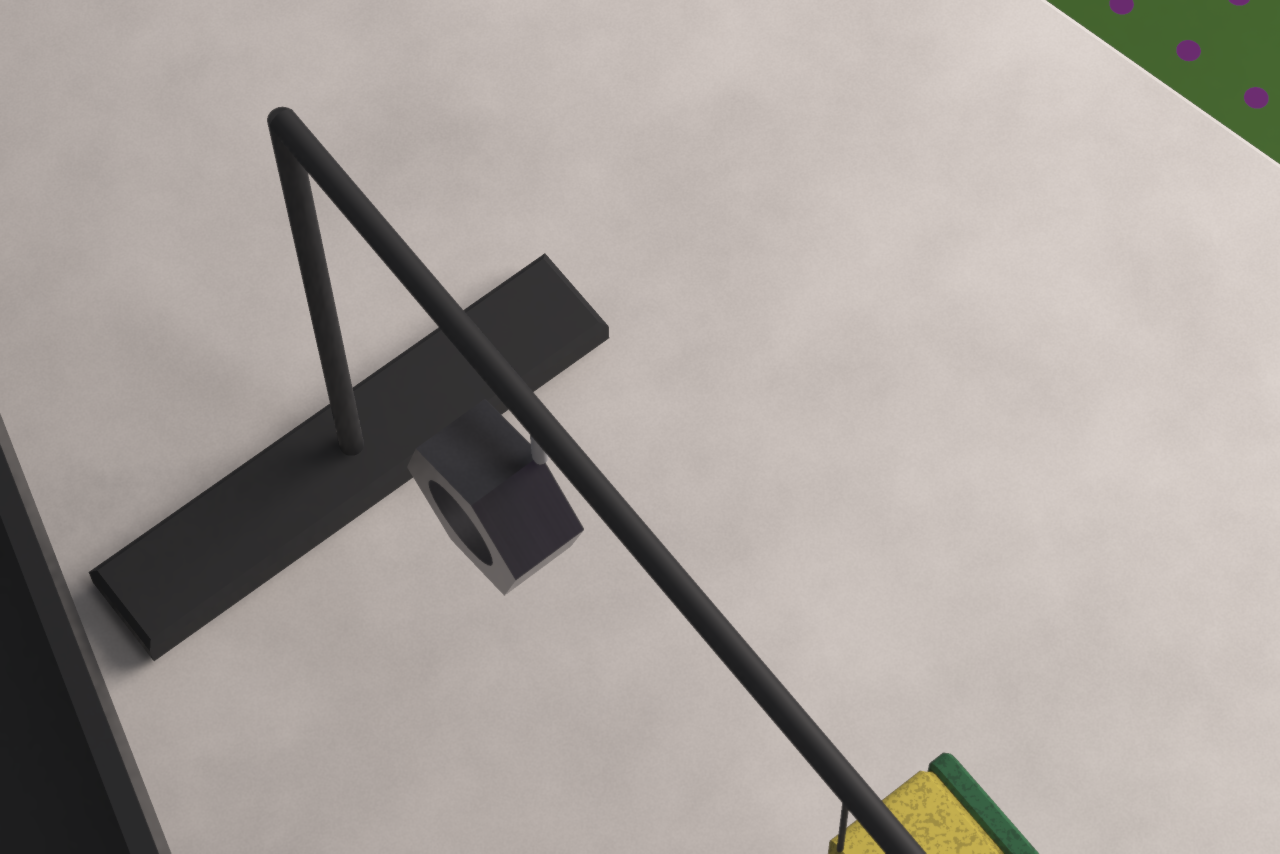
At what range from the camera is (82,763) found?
0.975 meters

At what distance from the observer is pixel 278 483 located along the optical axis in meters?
0.999

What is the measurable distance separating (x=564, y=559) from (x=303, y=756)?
9.2 cm

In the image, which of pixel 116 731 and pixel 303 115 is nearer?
pixel 116 731

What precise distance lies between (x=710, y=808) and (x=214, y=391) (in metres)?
0.190

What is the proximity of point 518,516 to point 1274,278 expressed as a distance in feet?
1.012

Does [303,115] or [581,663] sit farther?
[303,115]

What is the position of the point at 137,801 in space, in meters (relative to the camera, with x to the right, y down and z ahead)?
(-0.112, 0.084, 0.795)

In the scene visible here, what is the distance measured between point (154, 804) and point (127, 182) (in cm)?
19.3

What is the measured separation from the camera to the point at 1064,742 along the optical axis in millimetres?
977

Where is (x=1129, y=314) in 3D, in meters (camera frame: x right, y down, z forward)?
(0.142, -0.033, 1.030)

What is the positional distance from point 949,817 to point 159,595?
10.76 inches

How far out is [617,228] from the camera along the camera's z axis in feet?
3.425

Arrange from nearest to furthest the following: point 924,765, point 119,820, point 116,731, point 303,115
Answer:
point 119,820 → point 116,731 → point 924,765 → point 303,115

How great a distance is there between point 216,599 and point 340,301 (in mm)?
102

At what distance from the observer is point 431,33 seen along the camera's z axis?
107.2cm

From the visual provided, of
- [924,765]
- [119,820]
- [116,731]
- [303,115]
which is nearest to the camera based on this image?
[119,820]

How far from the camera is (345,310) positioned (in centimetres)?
103.4

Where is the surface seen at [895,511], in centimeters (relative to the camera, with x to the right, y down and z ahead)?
(7.2, 2.4, 100.6)

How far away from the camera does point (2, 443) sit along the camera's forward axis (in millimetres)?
862

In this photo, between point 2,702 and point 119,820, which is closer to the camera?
point 119,820

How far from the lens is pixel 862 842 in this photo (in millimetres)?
805

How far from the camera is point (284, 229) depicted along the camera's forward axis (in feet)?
3.429
